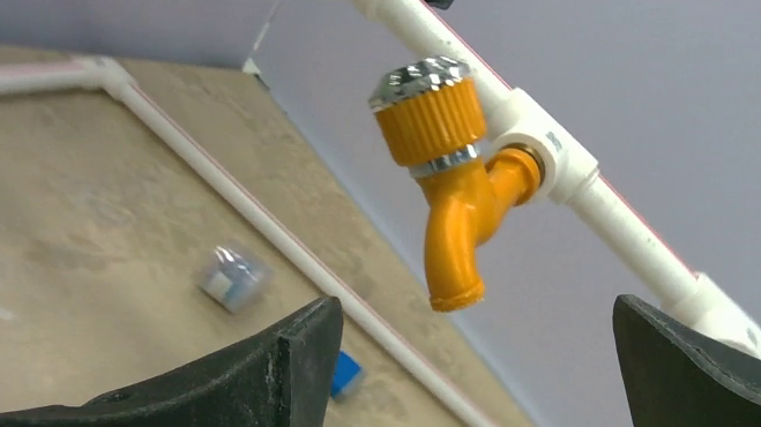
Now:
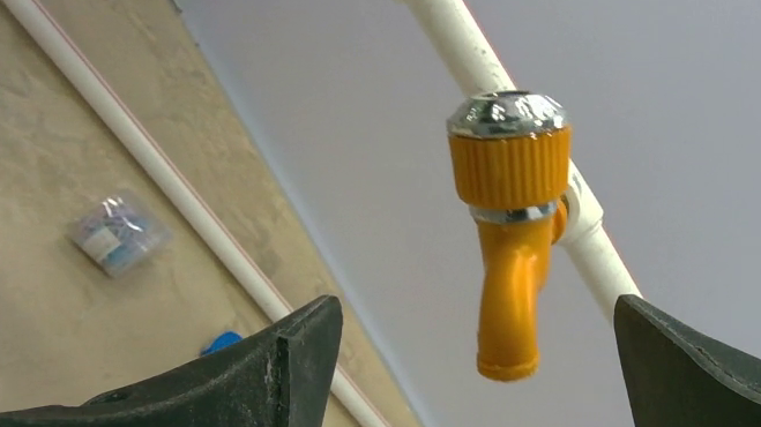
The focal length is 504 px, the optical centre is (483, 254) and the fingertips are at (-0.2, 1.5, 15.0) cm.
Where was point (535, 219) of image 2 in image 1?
[455, 165]
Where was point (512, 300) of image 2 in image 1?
[447, 241]
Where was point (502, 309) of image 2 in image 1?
[440, 250]
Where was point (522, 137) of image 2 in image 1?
[417, 94]
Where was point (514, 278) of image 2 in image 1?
[448, 222]
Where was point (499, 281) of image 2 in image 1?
[435, 226]
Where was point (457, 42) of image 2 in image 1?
[423, 40]
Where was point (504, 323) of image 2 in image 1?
[440, 261]
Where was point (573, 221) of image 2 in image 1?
[552, 173]
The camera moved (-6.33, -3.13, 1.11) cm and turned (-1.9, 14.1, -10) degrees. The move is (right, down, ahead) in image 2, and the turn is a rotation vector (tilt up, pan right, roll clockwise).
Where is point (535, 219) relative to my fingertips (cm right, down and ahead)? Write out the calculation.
Same point in image 1: (455, 165)
Lens distortion: small
With the camera's turn undone = (455, 165) rotated by (1.9, -14.1, 10) degrees = (345, 129)
Shift in x = 345 - 535 = -190 px
Pixels from centre = 345 - 483 = -138 px
Depth = (focal length * move right - pixels from centre * move ahead) / shift = (504 * (-6.33) - (-138) * 1.11) / (-190) = (-3190.32 - (-153.18)) / (-190) = -3037.14 / (-190) = 16.0 cm
Right of the camera = (x - centre x) * depth / focal length = (535 - 483) * 16.0 / 504 = 1.7 cm
Down from the camera = (y - centre y) * depth / focal length = (219 - 254) * 16.0 / 504 = -1.1 cm
Offset = (right, down, depth) - fingertips = (1.7, -1.1, 16.0) - (-0.2, 1.5, 15.0) = (1.9, -2.6, 1.0) cm
Between the fingers? no
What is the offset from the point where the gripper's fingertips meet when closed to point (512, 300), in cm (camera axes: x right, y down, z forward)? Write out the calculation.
Same point in image 1: (447, 241)
Lens distortion: small
With the camera's turn undone = (447, 241) rotated by (1.9, -14.1, 10) degrees = (322, 206)
Shift in x = 322 - 512 = -190 px
Pixels from centre = 322 - 483 = -161 px
Depth = (focal length * move right - pixels from centre * move ahead) / shift = (504 * (-6.33) - (-161) * 1.11) / (-190) = (-3190.32 - (-178.71)) / (-190) = -3011.61 / (-190) = 15.9 cm
Right of the camera = (x - centre x) * depth / focal length = (512 - 483) * 15.9 / 504 = 0.9 cm
Down from the camera = (y - centre y) * depth / focal length = (300 - 254) * 15.9 / 504 = 1.5 cm
Offset = (right, down, depth) - fingertips = (0.9, 1.5, 15.9) - (-0.2, 1.5, 15.0) = (1.1, 0.0, 0.9) cm
Between the fingers? maybe
